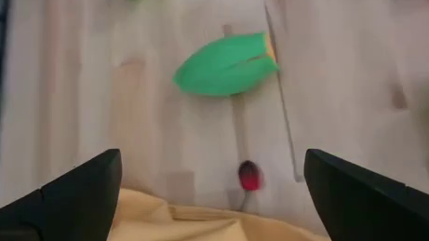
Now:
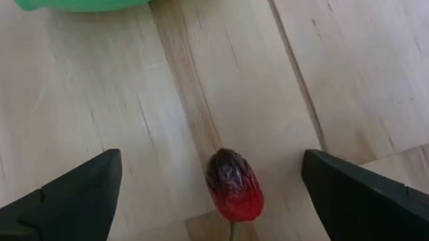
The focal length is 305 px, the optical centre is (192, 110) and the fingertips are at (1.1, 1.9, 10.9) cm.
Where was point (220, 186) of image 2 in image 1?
[242, 174]
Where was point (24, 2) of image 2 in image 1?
[182, 88]
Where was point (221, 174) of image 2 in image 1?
[243, 170]
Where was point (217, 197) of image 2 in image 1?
[241, 179]
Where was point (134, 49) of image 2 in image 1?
[221, 114]
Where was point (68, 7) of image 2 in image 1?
[198, 95]
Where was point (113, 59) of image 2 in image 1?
[211, 116]
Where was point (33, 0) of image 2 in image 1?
[186, 90]
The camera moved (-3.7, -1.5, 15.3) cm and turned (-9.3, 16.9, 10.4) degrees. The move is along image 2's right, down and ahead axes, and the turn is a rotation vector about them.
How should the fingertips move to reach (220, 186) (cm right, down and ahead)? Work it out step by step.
In image 1: (242, 174)
Lens distortion: small
With the camera's turn undone = (242, 174) rotated by (9.3, -16.9, -10.4) degrees = (158, 122)
Shift in y = 122 - 186 = -64 px
Pixels from centre = 122 - 110 = 12 px
Depth = (focal length · move down - pixels from centre · move ahead) / shift = (305 · (-1.5) - 12 · 15.3) / (-64) = (-457.5 - 183.6) / (-64) = -641.1 / (-64) = 10.0 cm
Right of the camera = (x - centre x) · depth / focal length = (220 - 192) · 10.0 / 305 = 0.9 cm
Down from the camera = (y - centre y) · depth / focal length = (186 - 110) · 10.0 / 305 = 2.5 cm
From the fingertips = (right, down, depth) - fingertips = (0.9, 2.5, 10.0) - (1.1, 1.9, 10.9) = (-0.2, 0.6, -0.9) cm
Between the fingers? yes
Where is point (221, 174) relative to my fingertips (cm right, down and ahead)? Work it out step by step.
In image 1: (243, 170)
Lens distortion: small
With the camera's turn undone = (243, 170) rotated by (9.3, -16.9, -10.4) degrees = (158, 118)
Shift in x = 158 - 221 = -63 px
Pixels from centre = 158 - 192 = -34 px
Depth = (focal length · move right - pixels from centre · move ahead) / shift = (305 · (-3.7) - (-34) · 15.3) / (-63) = (-1128.5 - (-520.2)) / (-63) = -608.3 / (-63) = 9.7 cm
Right of the camera = (x - centre x) · depth / focal length = (221 - 192) · 9.7 / 305 = 0.9 cm
Down from the camera = (y - centre y) · depth / focal length = (174 - 110) · 9.7 / 305 = 2.0 cm
From the fingertips = (right, down, depth) - fingertips = (0.9, 2.0, 9.7) - (1.1, 1.9, 10.9) = (-0.2, 0.1, -1.2) cm
Between the fingers? yes
